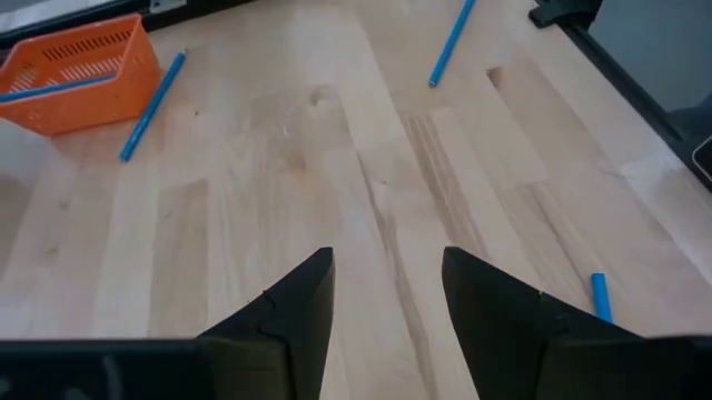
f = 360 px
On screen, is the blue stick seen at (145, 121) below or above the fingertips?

Above.

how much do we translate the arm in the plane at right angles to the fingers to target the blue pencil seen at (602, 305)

Right: 14.2 cm, down: 8.1 cm.

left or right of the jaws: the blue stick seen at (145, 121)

Left.

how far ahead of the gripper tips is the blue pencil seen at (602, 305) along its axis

About 9.2 cm.

